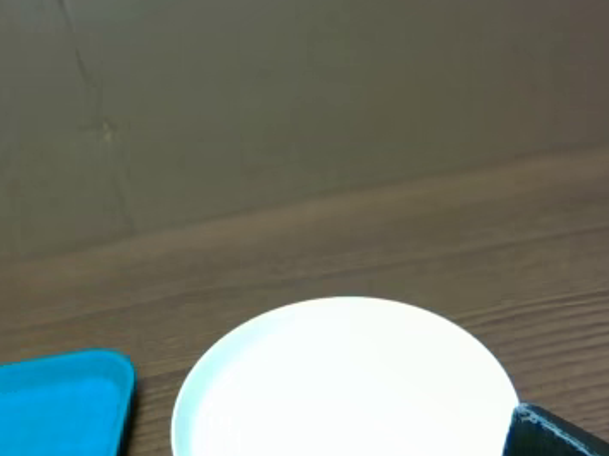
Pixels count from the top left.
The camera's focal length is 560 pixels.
Q: The light blue plate at (47, 405) sideways from the fingers: how far? Use a full sentence.
A: The horizontal offset in the image from the tool tip to the light blue plate at (47, 405) is 5 in left.
Q: Suppose you drive the end effector forward by 10 in. Would you still come up short of the white plate at (345, 405)? (yes/no)
A: no
Q: Robot, how far forward along the gripper's pointing direction is the light blue plate at (47, 405) from your fingertips? Use a full sentence.
A: Counting only the direction the gripper points, the light blue plate at (47, 405) is ahead of the jaw tips by 10 in.
Q: Is the white plate at (345, 405) positioned to the left or right of the gripper in this frame? Tell me briefly.
A: The white plate at (345, 405) lies to the gripper's right.
